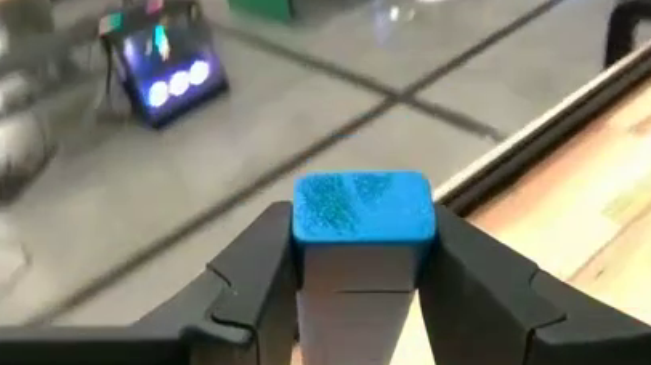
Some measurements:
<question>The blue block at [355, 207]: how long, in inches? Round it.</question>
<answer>1</answer>
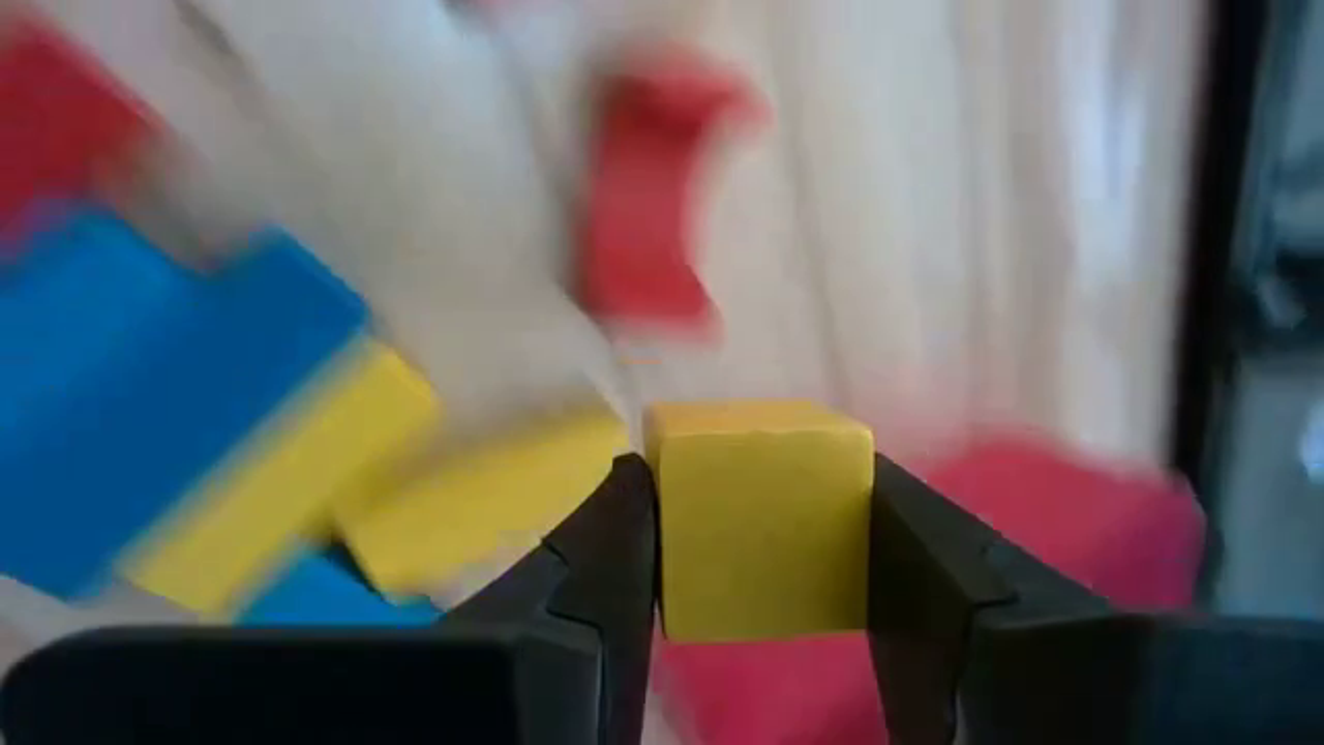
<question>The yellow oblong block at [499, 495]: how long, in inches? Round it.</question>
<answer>3</answer>
